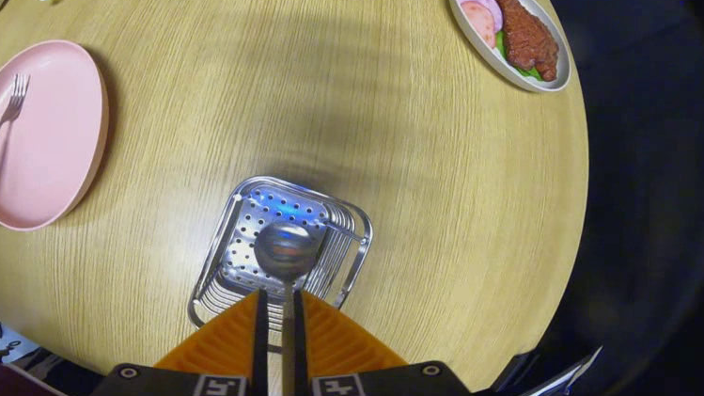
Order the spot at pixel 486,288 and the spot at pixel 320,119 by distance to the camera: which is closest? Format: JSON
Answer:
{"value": "spot at pixel 320,119"}
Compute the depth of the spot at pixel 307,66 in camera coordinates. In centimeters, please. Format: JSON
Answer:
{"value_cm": 23.8}
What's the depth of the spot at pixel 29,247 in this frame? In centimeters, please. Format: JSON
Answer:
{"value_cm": 16.8}
